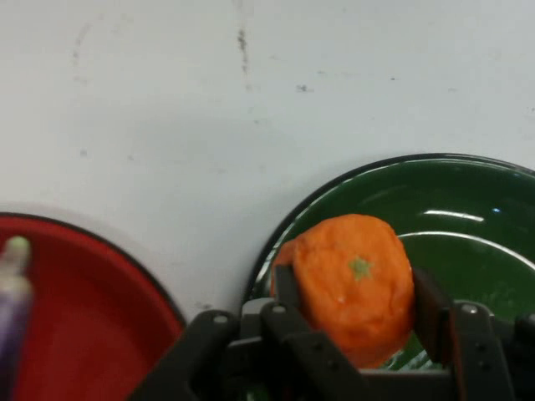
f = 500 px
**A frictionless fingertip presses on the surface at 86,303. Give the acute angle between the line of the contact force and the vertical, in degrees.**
About 28°.

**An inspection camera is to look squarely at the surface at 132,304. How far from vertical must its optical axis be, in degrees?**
About 53°.

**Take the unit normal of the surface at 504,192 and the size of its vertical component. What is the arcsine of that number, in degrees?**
About 38°.

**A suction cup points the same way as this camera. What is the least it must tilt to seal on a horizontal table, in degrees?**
About 26°.

